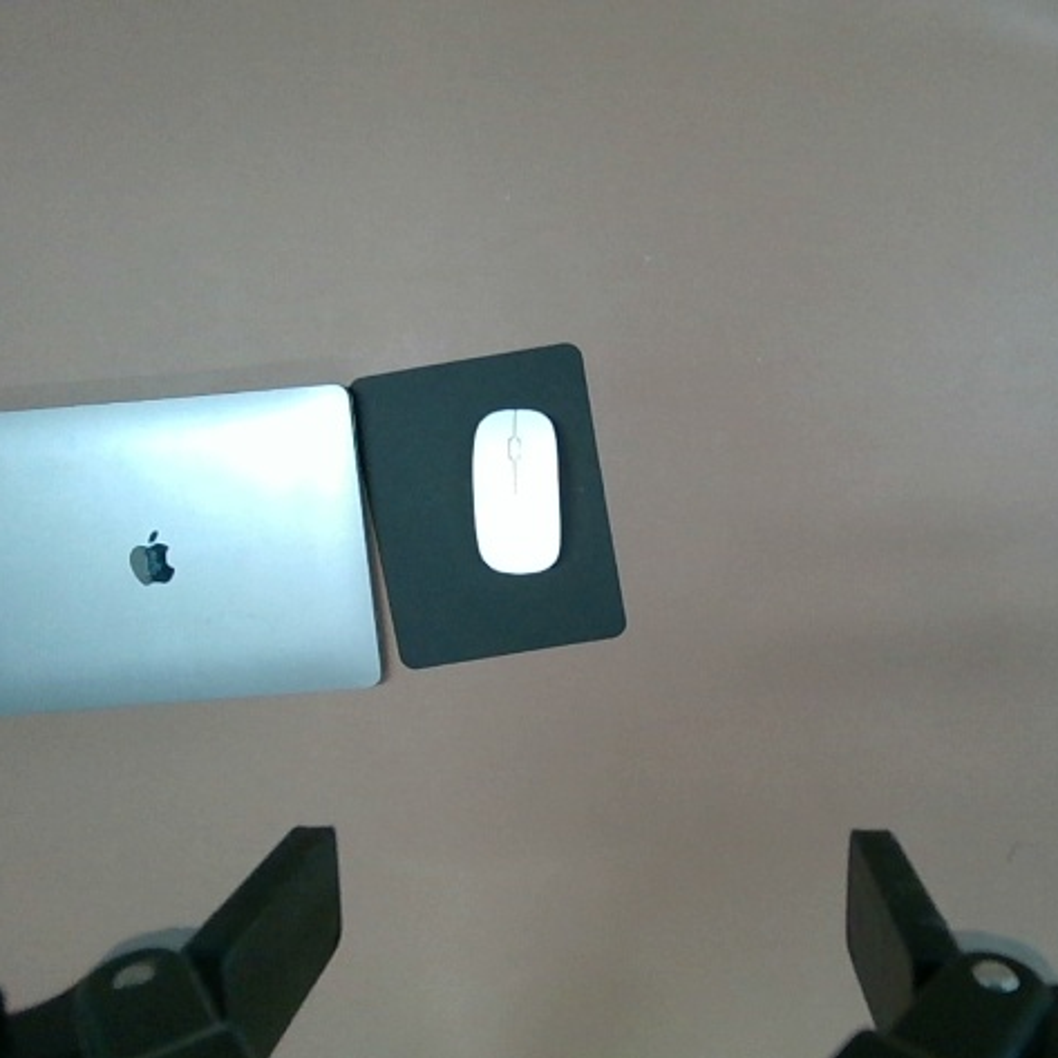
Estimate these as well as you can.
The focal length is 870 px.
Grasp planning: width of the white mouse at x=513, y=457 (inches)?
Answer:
Something like 2.2 in.
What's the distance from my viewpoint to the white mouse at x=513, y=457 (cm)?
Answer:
That's 58.8 cm.
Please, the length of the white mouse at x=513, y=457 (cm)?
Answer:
I'd guess 11.2 cm.
